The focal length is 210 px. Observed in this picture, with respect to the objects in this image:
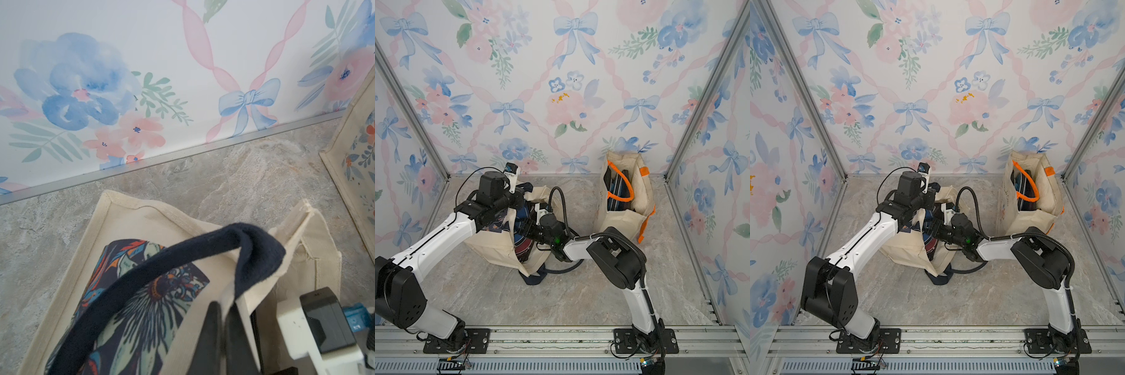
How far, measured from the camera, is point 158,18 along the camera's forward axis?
0.999 ft

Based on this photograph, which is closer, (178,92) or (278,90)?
(178,92)

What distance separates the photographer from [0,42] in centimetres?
29.6

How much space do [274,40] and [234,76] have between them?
87 mm

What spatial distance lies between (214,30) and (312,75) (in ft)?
0.821

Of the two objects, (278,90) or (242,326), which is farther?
(278,90)

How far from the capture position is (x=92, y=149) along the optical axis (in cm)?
43.5

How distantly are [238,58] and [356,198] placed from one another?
319mm

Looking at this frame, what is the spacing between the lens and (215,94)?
40.9 cm

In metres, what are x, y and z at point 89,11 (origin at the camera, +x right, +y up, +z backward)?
(-0.116, 0.203, -0.287)

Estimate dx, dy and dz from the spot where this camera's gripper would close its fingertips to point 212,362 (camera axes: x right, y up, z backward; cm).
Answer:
(-0.9, 0.4, 3.3)

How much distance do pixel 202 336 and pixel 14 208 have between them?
18.17 inches

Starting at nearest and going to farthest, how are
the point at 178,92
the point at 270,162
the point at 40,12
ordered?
the point at 40,12 → the point at 178,92 → the point at 270,162

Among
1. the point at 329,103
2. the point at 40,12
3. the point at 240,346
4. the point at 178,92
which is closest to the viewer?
the point at 240,346

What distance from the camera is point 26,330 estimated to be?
0.315m

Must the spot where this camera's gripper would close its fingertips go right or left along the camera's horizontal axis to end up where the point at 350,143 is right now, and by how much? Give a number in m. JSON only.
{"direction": "right", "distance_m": 0.278}

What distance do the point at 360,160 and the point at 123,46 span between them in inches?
16.11

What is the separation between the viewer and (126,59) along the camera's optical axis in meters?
0.334

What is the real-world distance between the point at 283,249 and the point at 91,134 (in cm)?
39.9

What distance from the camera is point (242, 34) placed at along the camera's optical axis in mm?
338

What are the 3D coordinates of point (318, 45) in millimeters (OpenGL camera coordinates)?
(257, 261, -378)

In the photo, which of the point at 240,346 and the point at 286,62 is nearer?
the point at 240,346

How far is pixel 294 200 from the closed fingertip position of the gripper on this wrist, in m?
0.339

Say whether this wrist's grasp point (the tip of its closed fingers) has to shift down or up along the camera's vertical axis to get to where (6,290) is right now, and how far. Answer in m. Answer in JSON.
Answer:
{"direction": "down", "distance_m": 0.086}

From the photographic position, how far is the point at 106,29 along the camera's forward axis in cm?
30.3

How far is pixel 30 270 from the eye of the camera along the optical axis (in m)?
0.359

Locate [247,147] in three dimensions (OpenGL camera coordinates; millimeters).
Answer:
(137, 84, -455)
